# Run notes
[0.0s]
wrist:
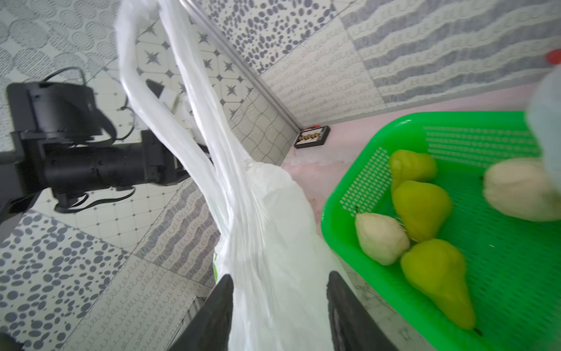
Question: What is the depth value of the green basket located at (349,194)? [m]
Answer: 0.374 metres

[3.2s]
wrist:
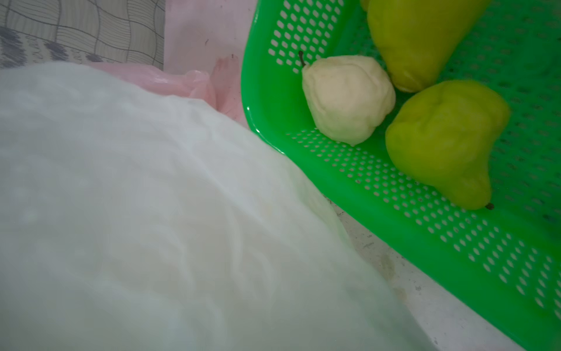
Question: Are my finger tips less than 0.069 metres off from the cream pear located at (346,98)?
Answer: no

